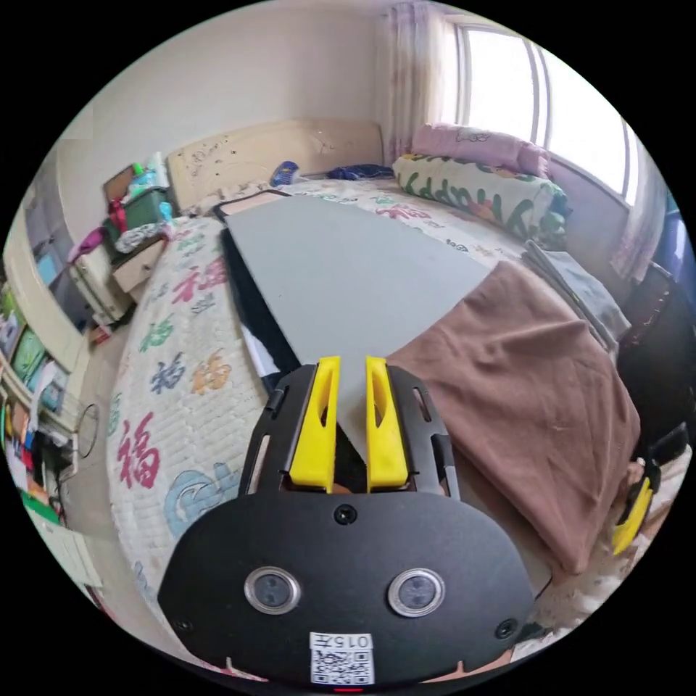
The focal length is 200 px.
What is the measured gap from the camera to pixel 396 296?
1.335ft

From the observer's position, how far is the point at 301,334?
350mm

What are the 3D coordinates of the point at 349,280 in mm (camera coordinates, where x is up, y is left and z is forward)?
(170, 5, 443)

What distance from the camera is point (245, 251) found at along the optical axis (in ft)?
1.92

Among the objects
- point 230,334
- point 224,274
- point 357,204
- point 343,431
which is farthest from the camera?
point 357,204

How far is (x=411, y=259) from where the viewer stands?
0.50 m

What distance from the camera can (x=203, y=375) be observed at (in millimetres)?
317

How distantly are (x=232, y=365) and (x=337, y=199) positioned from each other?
1187 millimetres

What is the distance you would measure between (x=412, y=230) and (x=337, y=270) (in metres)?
0.41

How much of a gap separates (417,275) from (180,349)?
584mm

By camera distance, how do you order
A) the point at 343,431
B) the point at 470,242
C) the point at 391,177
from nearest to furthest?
the point at 343,431 < the point at 470,242 < the point at 391,177

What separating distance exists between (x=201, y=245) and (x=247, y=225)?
263mm

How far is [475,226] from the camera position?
801mm

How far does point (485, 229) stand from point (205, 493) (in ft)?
4.51

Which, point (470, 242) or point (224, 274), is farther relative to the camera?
point (470, 242)

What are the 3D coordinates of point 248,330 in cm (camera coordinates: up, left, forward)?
(5.0, 20.0, 36.2)

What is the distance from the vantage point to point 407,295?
409 millimetres

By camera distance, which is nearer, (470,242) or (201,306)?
(201,306)

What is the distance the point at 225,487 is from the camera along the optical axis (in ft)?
0.72

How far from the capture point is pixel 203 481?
21.9cm

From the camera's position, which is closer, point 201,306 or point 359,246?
point 201,306

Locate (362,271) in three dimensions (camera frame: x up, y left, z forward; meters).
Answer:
(0.203, -0.026, 0.465)

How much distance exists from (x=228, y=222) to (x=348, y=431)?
4.225 feet
